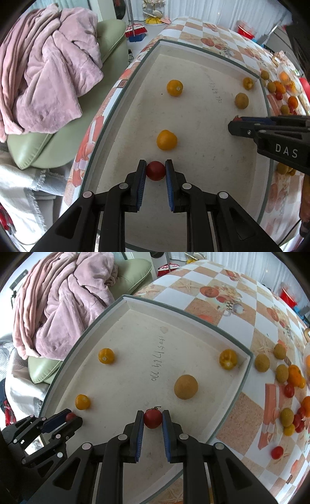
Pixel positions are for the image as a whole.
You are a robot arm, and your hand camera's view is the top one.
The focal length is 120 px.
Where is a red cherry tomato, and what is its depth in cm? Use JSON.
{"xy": [155, 170], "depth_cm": 11.1}
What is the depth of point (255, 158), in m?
0.130
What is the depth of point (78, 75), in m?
0.329
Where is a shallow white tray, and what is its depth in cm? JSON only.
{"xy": [203, 120], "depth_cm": 14.8}
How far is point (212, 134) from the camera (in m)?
0.141
